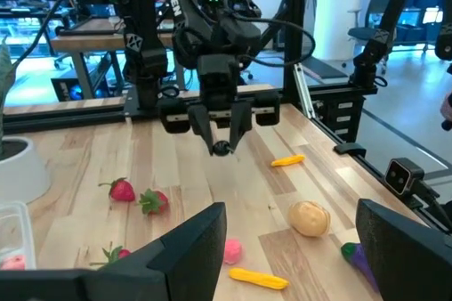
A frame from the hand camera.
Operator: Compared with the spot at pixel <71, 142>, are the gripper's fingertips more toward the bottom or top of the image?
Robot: bottom
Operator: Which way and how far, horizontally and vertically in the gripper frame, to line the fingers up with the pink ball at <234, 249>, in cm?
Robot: left: 4.5, then down: 15.4
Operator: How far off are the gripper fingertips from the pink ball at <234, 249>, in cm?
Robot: 24.5
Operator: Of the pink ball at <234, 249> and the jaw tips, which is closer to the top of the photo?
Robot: the jaw tips
